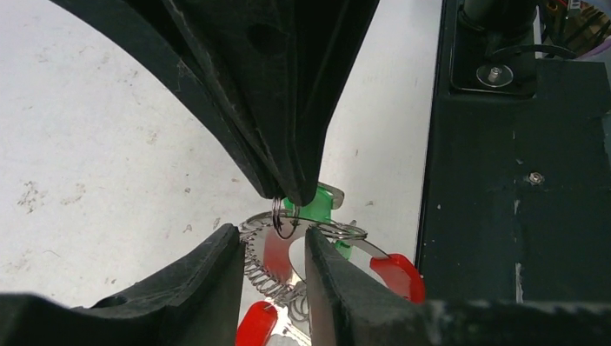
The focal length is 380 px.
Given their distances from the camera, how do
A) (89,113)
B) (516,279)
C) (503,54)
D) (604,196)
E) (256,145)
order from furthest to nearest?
(89,113), (503,54), (604,196), (516,279), (256,145)

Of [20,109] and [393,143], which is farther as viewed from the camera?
[20,109]

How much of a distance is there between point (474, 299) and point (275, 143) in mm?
213

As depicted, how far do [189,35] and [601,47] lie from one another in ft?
1.37

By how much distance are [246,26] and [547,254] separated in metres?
0.28

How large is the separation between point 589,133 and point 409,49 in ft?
0.56

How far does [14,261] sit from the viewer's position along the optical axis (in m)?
0.30

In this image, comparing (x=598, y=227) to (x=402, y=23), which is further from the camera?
(x=402, y=23)

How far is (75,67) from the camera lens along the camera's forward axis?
43.5 centimetres

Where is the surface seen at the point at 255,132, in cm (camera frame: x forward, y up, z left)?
(10.6, 1.1, 1.4)

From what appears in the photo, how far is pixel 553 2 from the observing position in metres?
0.41

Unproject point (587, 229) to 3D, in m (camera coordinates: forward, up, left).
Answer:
(0.272, -0.040, -0.197)

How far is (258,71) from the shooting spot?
8.4 centimetres

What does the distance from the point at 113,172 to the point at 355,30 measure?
0.994 feet

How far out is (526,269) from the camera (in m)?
0.26

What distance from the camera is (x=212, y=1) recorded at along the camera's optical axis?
68 mm

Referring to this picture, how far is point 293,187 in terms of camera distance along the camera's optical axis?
0.13 meters

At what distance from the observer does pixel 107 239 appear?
0.30 m

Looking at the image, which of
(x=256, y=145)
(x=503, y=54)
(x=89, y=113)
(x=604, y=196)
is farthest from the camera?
(x=89, y=113)

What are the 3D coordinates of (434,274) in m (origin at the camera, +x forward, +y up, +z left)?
(0.266, -0.071, -0.090)

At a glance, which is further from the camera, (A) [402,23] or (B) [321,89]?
(A) [402,23]

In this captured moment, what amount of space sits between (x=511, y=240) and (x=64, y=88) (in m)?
0.47

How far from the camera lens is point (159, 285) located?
0.272ft
